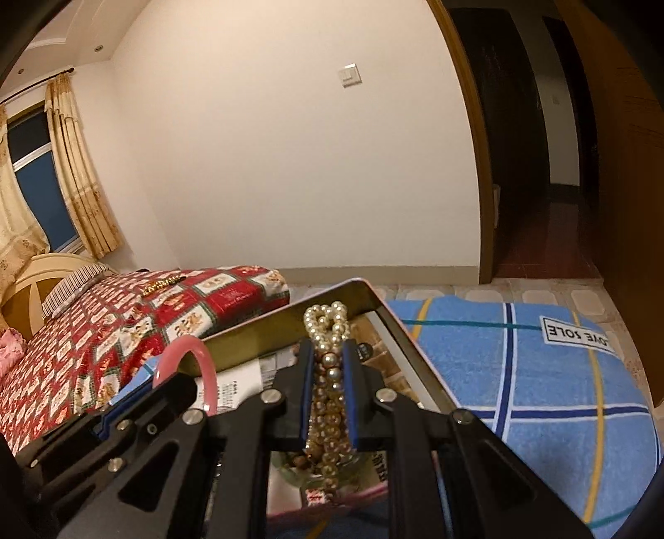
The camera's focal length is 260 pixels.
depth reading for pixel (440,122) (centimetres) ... 78.6
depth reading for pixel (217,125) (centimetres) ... 114.5
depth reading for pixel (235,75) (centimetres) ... 93.1
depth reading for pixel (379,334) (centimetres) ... 19.9
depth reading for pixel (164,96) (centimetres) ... 109.7
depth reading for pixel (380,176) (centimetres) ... 102.9
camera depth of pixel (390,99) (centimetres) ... 80.7
